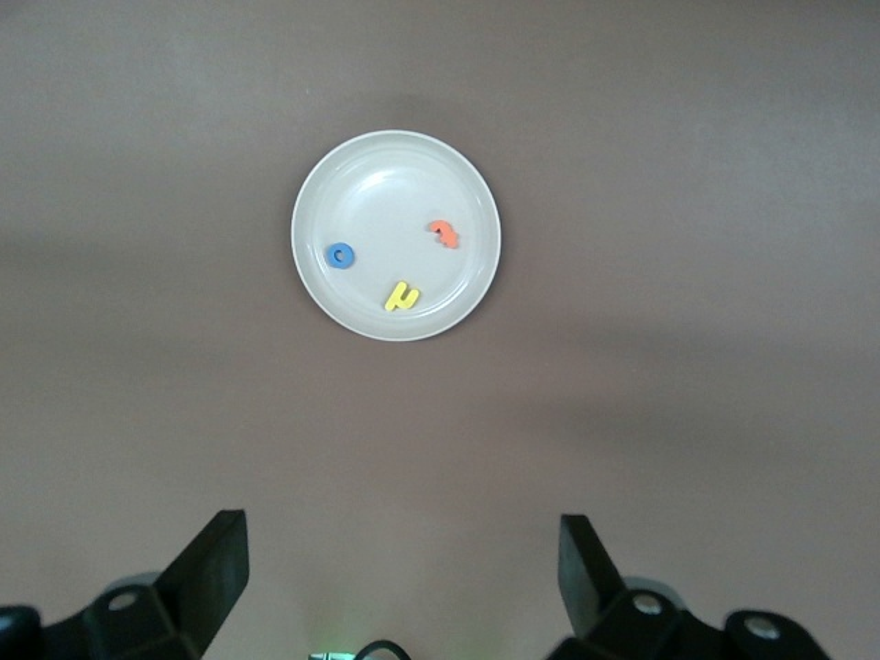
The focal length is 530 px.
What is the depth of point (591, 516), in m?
0.61
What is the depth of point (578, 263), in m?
0.53
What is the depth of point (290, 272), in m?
0.54
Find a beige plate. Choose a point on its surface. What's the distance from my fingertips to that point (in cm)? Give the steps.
Where the fingertips would meet: at (408, 525), depth ≈ 16.4 cm
Beige plate: at (385, 186), depth ≈ 51.2 cm
Ahead = object depth − fingertip depth = 51.2 − 16.4 = 34.8 cm
Right of the fingertips ≈ -4.5 cm
Down from the fingertips ≈ -20.0 cm
Total distance = √(ahead² + right² + down²) = √(34.8² + (-4.5)² + (-20.0)²) = 40.4 cm
